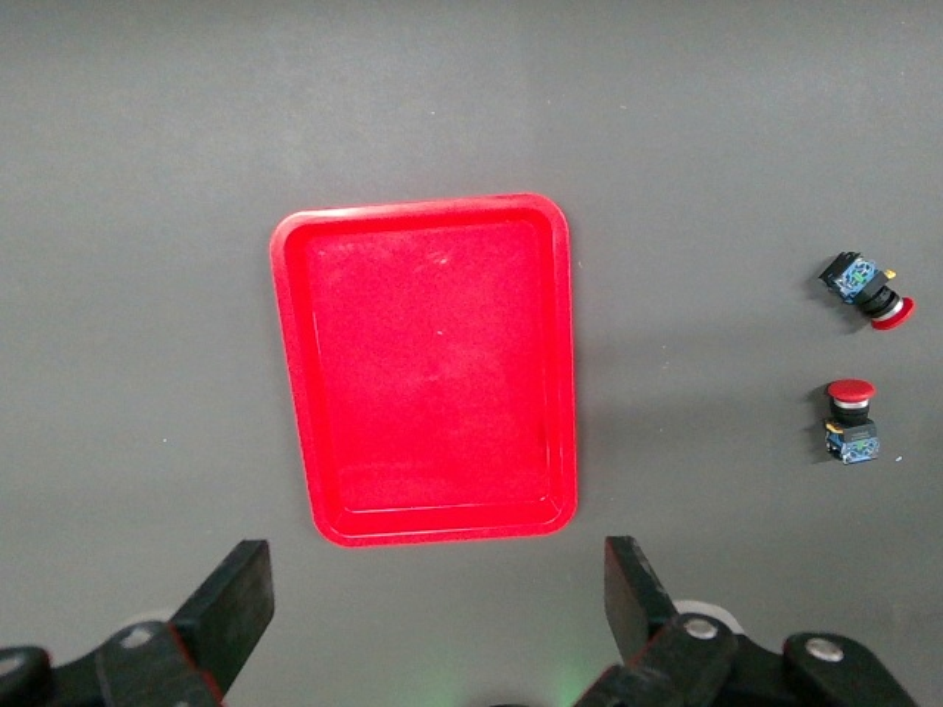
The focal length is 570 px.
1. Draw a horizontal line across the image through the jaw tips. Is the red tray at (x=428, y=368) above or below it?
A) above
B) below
A)
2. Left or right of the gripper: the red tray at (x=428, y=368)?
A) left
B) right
A)
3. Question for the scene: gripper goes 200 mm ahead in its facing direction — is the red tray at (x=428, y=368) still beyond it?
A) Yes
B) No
A)
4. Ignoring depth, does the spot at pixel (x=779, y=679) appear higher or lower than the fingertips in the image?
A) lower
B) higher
A)
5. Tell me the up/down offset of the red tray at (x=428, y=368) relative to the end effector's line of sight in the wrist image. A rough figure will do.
Up: 19 mm
